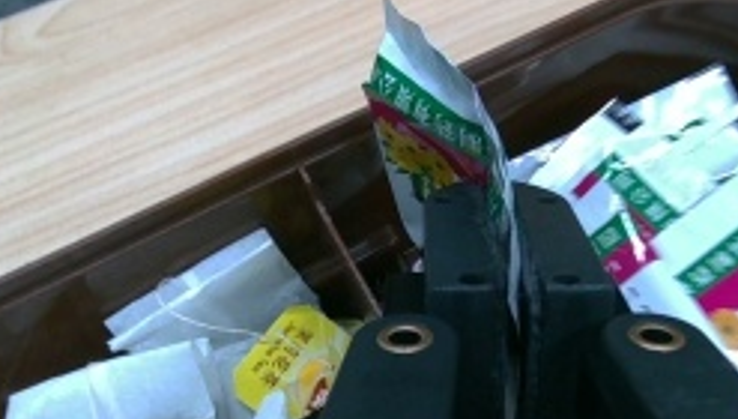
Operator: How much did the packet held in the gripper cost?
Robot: The photo doesn't show a price, so I can't tell what it cost.
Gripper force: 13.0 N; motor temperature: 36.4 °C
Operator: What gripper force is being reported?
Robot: The reported gripper force is 13.0 N.
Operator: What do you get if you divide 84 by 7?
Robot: 12
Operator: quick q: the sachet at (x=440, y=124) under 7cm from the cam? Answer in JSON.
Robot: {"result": false}
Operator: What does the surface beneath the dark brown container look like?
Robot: light wood grain
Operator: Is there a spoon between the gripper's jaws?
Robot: No, the jaws are holding a thin printed packet.
